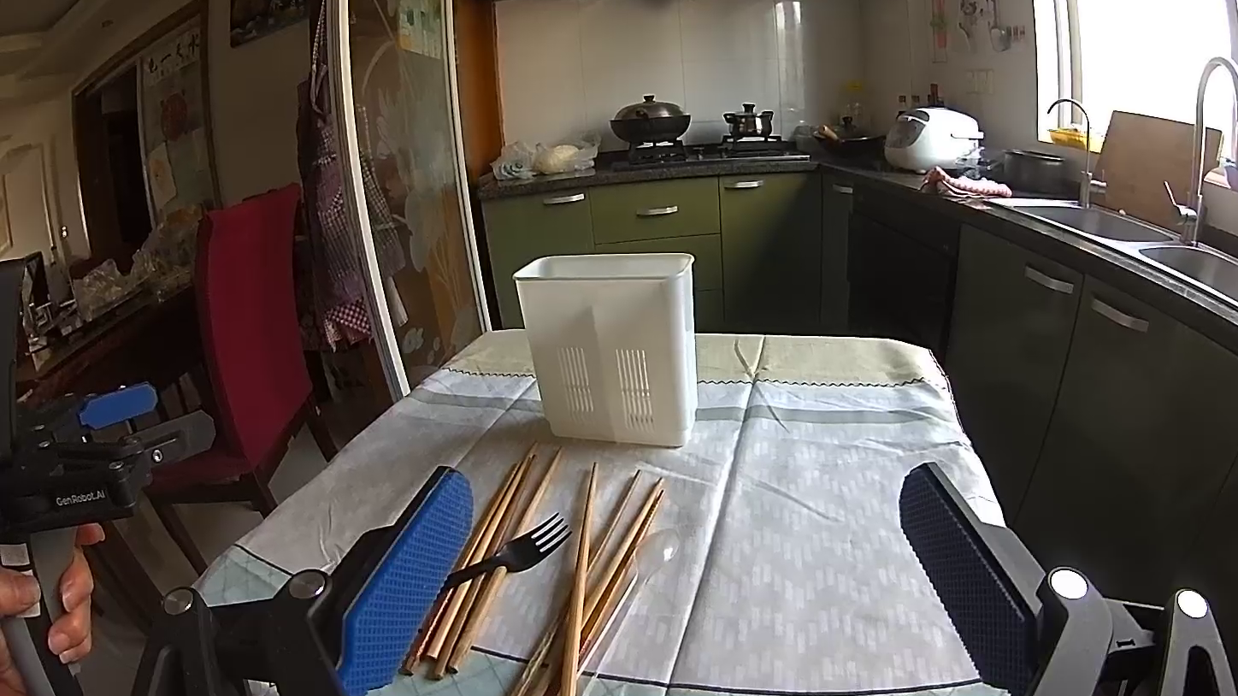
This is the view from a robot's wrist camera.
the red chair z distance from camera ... 0.920 m
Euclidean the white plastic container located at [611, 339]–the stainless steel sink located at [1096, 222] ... 1.236 m
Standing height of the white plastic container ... 0.154 m
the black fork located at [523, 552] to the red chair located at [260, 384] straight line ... 1.036 m
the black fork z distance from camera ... 0.331 m
